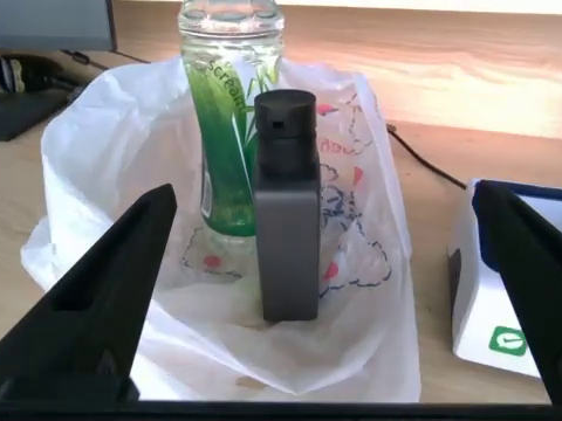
depth to point (246, 48) - 7.6 inches
3D dist the green label at (224, 129) to point (388, 347) - 5.8 inches
range delta point (338, 204) minus point (388, 347) - 5.4 inches
the green label at (224, 129) depth - 8.9 inches
more remote of point (199, 254) and point (497, 379) - Point (199, 254)
point (40, 312) z-depth - 2.9 inches
depth at point (14, 167) - 18.1 inches
point (14, 167) / point (246, 48) distance - 15.6 inches
